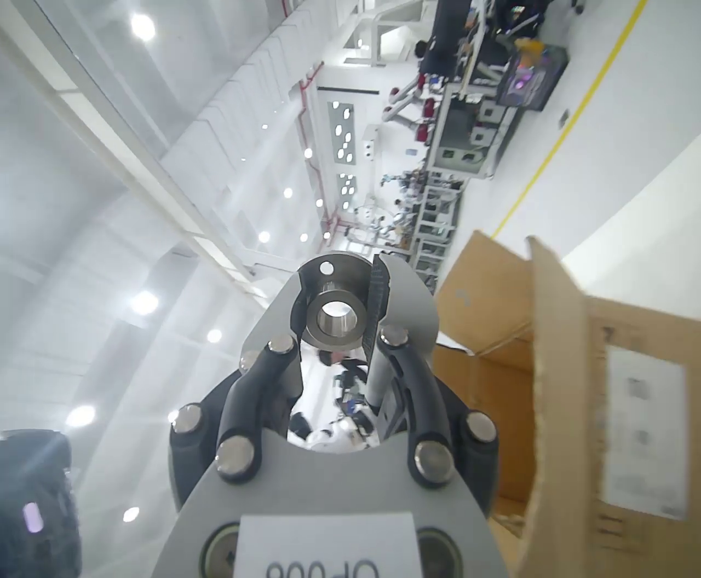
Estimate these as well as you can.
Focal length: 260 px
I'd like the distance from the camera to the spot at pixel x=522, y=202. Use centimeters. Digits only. 225.7
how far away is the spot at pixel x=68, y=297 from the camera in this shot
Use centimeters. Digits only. 258.8
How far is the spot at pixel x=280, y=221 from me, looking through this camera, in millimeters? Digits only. 6235
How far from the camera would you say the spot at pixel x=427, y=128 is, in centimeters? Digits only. 379.4
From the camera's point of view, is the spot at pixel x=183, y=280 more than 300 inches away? No.
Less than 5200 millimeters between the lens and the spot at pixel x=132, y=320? Yes.
